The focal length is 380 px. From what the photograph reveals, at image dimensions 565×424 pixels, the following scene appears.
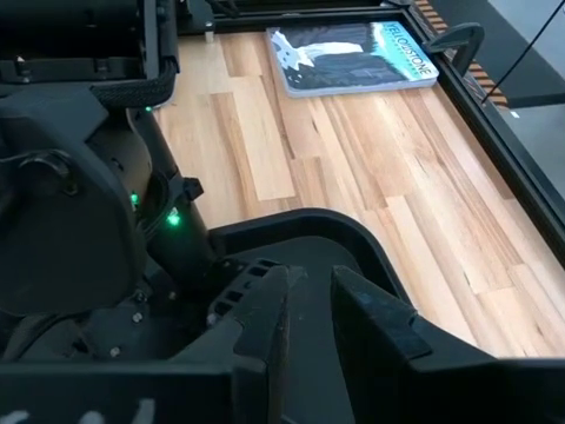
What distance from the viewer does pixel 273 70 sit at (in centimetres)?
53.0

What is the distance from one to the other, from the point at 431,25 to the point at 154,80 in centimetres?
57.3

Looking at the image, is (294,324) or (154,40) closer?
(154,40)

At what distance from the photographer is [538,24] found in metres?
2.320

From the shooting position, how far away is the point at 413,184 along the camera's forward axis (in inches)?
17.26

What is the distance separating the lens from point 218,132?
1.495 ft

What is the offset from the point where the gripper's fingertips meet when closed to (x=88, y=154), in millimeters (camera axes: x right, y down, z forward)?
(-72, -38, 15)

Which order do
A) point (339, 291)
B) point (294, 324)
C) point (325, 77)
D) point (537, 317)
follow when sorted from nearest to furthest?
point (339, 291) → point (294, 324) → point (537, 317) → point (325, 77)

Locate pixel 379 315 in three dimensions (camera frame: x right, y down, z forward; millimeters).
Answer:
(19, 20, 74)

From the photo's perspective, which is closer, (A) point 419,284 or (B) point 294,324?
(B) point 294,324

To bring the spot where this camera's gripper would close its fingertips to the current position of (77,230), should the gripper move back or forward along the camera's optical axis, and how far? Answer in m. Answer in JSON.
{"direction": "forward", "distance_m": 0.018}

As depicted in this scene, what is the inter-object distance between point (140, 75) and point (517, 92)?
222.5cm

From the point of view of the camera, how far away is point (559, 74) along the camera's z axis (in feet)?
6.721

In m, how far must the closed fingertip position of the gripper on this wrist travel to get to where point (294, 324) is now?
0.240

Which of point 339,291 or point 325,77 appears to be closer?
point 339,291

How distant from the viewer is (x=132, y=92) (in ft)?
0.513

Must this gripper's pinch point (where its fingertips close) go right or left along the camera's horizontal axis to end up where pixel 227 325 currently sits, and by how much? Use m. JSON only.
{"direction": "left", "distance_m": 0.019}

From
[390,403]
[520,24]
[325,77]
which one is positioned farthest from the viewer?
[520,24]

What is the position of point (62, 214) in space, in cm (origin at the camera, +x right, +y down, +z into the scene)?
(-7.2, 0.1, 12.5)

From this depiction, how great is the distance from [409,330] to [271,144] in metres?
0.399

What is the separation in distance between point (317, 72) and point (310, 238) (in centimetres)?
25.7

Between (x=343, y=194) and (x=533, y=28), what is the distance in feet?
8.449

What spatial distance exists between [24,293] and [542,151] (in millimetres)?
2028

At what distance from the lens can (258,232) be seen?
1.217 ft

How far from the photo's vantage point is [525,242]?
40.8 cm

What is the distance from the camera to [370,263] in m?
0.366

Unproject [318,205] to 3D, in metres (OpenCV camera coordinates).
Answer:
(0.038, -0.007, 0.409)
